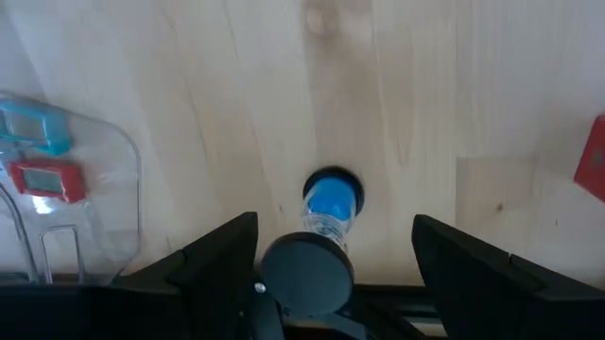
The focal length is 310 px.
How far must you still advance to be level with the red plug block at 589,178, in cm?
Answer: about 7.5 cm
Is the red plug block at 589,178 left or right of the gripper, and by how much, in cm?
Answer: right: 16.1 cm
